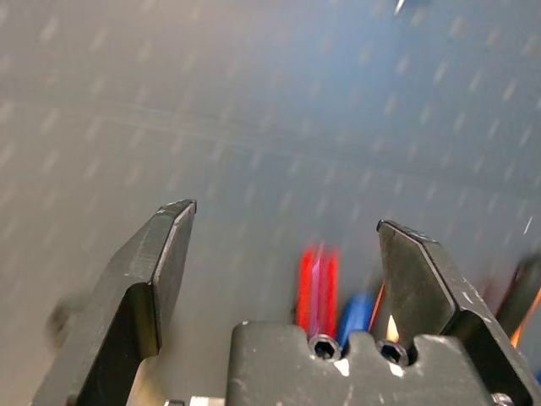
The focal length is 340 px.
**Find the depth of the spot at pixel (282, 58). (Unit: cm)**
It's roughly 19.1 cm from the lens.

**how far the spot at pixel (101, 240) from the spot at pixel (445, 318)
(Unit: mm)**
That's roughly 210 mm.

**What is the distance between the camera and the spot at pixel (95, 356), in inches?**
2.4 in.

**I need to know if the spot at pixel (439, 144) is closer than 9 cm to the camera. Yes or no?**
No

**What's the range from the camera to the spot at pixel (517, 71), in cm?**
About 20.2 cm.

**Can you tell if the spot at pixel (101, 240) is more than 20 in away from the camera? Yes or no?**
No

